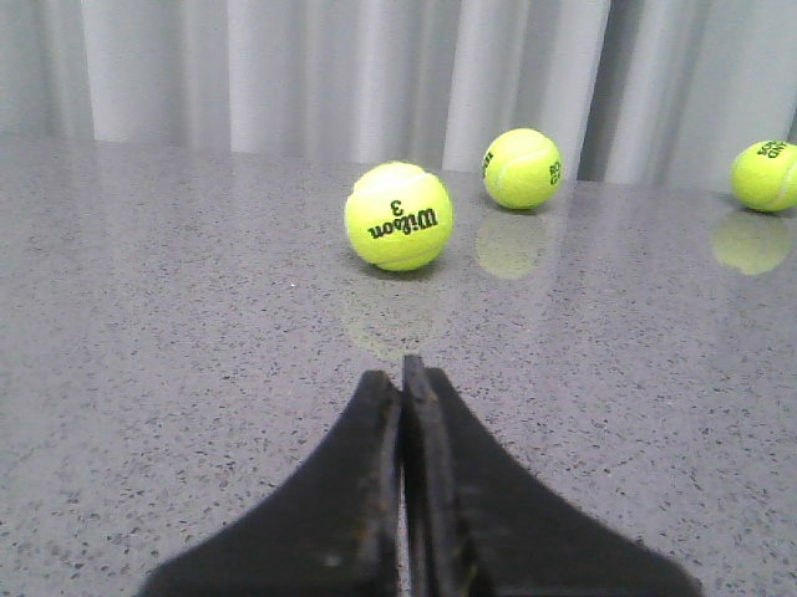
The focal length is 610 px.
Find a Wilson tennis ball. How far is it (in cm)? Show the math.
Position in the image: (765, 168)
Endpoints: (763, 142), (763, 210)
Size in pixels = 210 - 142 = 68 px
Physical size ≈ 6.2 cm
Depth = focal length · physical size / size in pixels = 610 · 6.2 / 68 = 55.6 cm
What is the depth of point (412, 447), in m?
0.098
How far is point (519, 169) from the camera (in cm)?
48.7
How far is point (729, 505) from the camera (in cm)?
21.8
